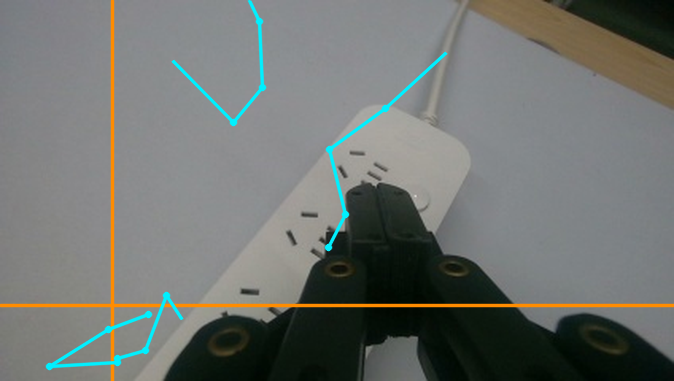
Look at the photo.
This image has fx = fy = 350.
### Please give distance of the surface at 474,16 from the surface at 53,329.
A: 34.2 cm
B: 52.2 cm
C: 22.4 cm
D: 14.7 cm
A

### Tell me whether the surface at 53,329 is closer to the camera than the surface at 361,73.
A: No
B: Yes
B

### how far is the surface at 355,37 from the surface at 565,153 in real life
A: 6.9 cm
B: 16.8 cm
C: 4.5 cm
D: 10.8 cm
B

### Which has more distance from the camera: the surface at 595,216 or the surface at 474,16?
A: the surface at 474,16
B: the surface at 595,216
A

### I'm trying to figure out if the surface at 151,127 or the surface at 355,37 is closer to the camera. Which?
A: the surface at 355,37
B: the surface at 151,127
B

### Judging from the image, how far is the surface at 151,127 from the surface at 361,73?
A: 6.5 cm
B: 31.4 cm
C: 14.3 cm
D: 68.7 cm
C

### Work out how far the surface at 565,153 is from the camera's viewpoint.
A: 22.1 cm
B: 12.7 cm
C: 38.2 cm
A

